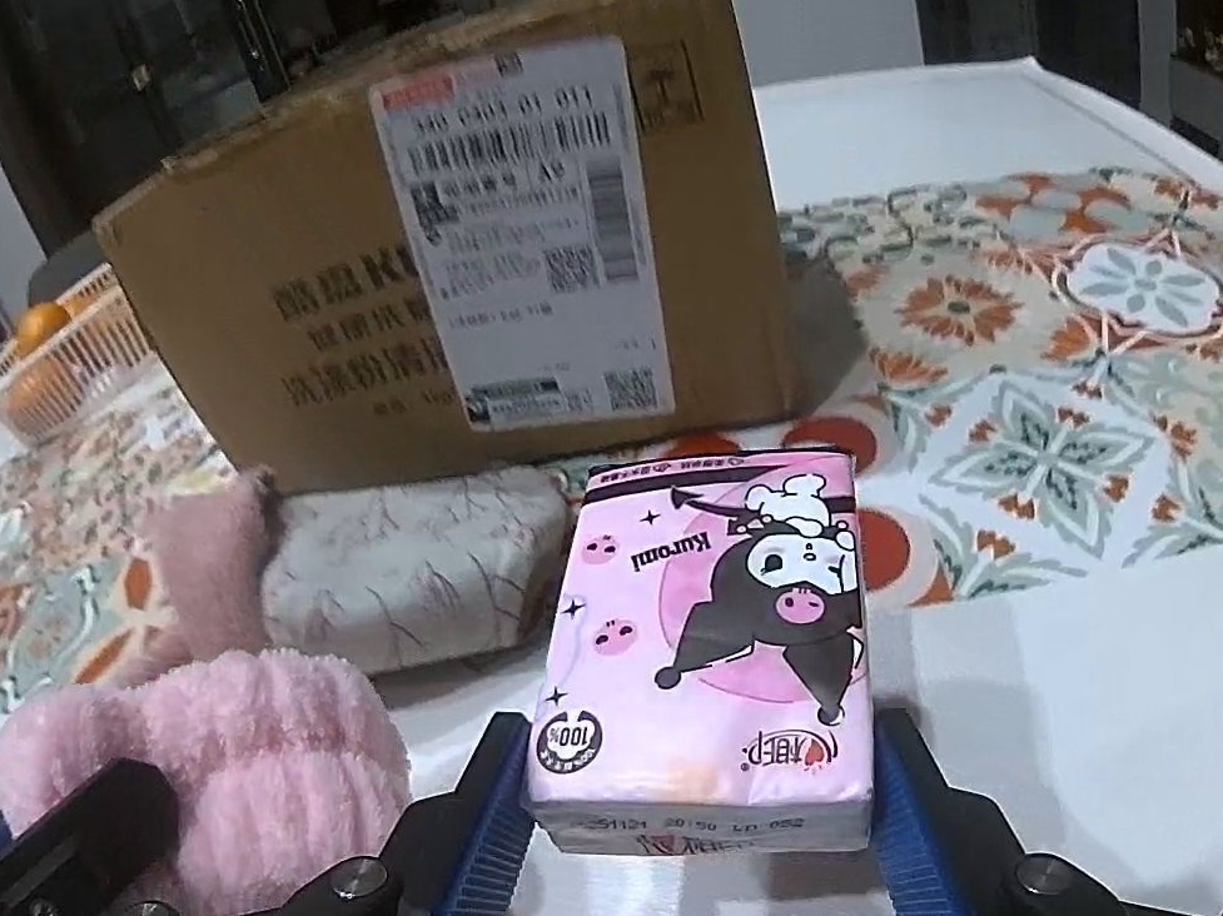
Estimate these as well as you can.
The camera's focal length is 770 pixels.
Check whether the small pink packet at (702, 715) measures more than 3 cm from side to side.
yes
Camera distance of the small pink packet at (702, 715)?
It's roughly 10.3 cm from the lens.
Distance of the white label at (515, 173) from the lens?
It's 20.0 cm away.
